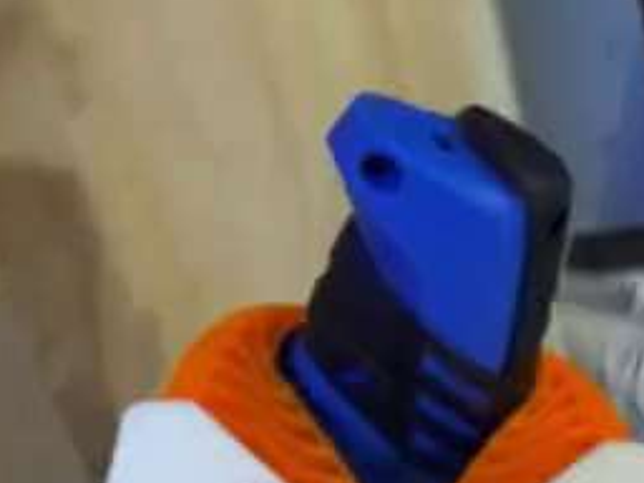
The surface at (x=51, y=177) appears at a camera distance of 30 cm.
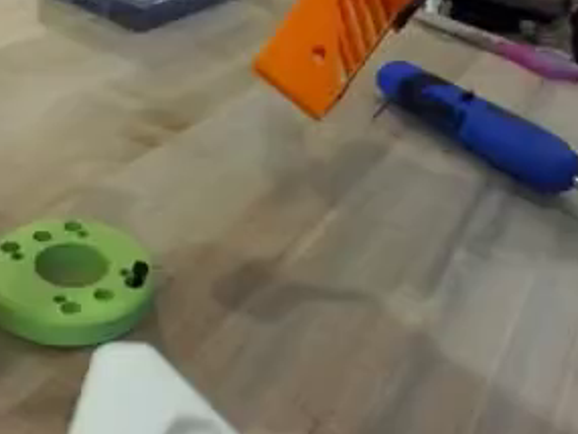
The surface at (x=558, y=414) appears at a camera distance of 41 cm.
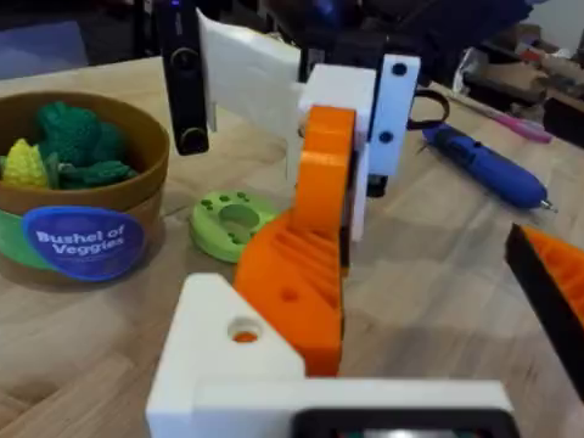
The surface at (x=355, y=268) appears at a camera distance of 42 cm.
